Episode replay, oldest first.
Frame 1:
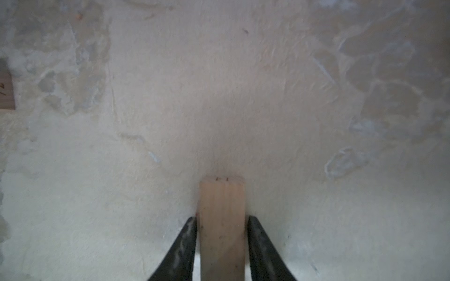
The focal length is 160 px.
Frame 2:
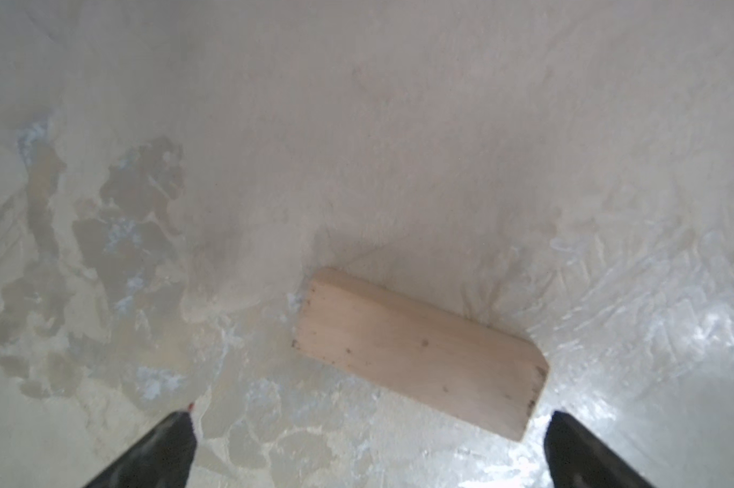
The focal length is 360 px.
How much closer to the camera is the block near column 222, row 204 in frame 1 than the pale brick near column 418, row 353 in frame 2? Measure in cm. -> 2.6 centimetres
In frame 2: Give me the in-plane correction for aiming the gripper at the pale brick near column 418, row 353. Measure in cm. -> 1.6 centimetres right; 0.7 centimetres up
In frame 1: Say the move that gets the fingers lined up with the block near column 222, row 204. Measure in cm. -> 0.1 centimetres right; 2.0 centimetres up
